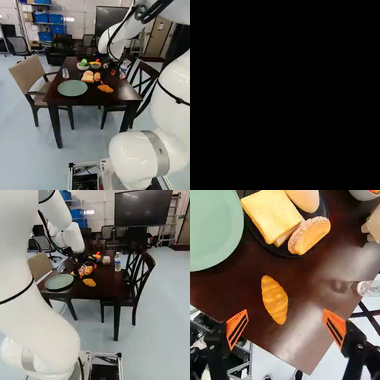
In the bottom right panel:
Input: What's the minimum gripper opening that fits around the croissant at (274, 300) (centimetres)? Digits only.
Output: 6.6
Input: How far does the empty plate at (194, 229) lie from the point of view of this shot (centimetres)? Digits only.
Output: 21.2
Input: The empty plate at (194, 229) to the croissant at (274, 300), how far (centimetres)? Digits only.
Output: 24.9
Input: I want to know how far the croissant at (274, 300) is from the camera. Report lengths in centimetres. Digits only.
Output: 24.0
